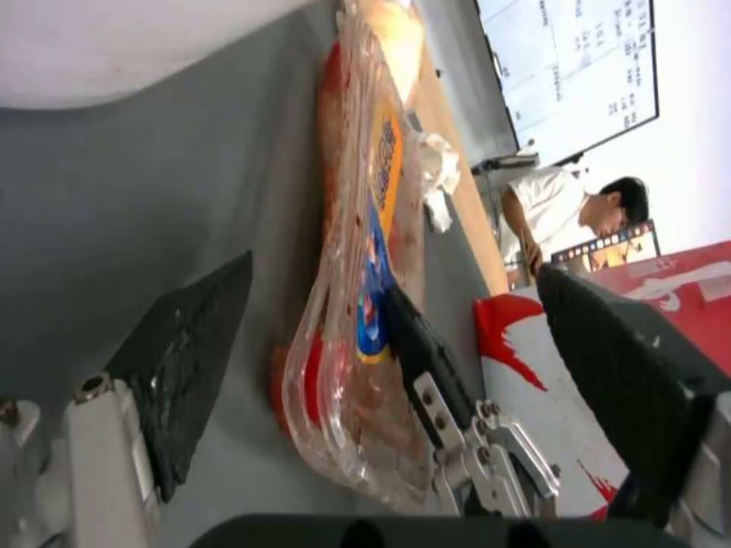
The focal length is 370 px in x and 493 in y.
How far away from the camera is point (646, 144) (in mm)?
2950

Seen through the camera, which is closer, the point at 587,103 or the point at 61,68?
the point at 61,68

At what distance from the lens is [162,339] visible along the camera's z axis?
8.3 cm

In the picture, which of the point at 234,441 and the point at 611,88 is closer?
the point at 234,441

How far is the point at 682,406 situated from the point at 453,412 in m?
0.10

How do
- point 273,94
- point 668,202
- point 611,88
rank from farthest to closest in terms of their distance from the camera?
point 668,202, point 611,88, point 273,94

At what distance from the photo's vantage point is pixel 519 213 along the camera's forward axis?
6.440ft

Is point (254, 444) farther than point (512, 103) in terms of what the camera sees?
No

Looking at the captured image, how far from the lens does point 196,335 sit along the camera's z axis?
0.299 ft

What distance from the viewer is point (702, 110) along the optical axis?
274.7 centimetres

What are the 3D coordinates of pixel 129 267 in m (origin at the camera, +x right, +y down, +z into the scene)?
(-0.067, -0.002, 0.105)

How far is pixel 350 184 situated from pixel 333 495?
10.3 cm

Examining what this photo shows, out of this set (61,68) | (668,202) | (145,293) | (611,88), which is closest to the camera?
(61,68)

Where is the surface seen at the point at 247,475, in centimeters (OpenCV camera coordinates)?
(-3.9, 5.0, 12.4)

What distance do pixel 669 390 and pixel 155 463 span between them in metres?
0.10

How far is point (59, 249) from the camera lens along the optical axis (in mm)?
91

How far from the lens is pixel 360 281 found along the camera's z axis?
0.16 metres

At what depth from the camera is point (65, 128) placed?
9.8cm

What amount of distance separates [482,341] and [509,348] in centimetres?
3.9

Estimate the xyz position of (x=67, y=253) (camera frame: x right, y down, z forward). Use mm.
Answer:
(-74, -4, 92)

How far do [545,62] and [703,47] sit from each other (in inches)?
40.16

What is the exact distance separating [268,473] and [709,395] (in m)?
0.12

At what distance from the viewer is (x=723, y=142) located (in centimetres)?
286.5
